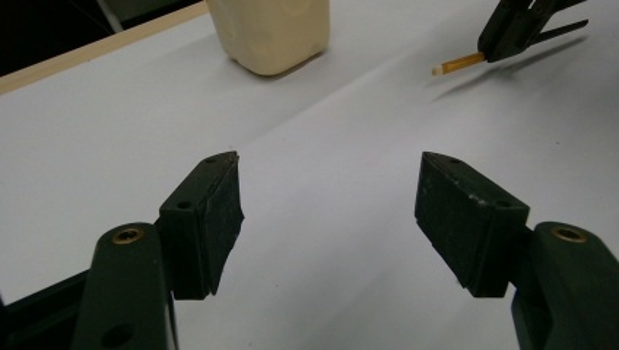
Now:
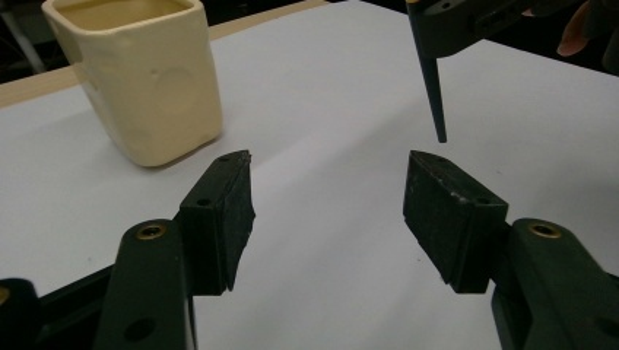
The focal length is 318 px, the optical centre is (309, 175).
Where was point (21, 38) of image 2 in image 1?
[110, 15]
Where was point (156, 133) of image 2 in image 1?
[277, 36]
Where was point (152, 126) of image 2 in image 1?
[274, 27]
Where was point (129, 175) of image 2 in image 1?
[247, 85]
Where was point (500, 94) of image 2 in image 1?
out of view
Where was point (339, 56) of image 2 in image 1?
out of view
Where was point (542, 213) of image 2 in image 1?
out of view
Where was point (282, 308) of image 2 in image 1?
[416, 183]
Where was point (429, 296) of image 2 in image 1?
[574, 177]
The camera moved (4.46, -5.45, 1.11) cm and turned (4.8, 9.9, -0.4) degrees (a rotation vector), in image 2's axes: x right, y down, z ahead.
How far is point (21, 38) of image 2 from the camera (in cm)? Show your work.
Same point in image 1: (110, 15)
Lens distortion: small
With the camera's turn undone = (110, 15) rotated by (-4.8, -9.9, 0.4) degrees = (35, 27)
Shift in x = 35 - 21 = 14 px
Pixels from centre = 35 - 309 = -274 px
Depth = (focal length * move right - pixels from centre * move ahead) / shift = (318 * 4.46 - (-274) * 1.11) / 14 = (1418.28 - (-304.14)) / 14 = 1722.42 / 14 = 123.0 cm
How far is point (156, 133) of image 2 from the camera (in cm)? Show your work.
Same point in image 1: (277, 36)
Lens distortion: small
With the camera's turn undone = (277, 36) rotated by (-4.8, -9.9, 0.4) degrees = (223, 62)
Shift in y = 62 - 133 = -71 px
Pixels from centre = 62 - 175 = -113 px
Depth = (focal length * move down - pixels from centre * move ahead) / shift = (318 * (-5.45) - (-113) * 1.11) / (-71) = (-1733.1 - (-125.43)) / (-71) = -1607.67 / (-71) = 22.6 cm
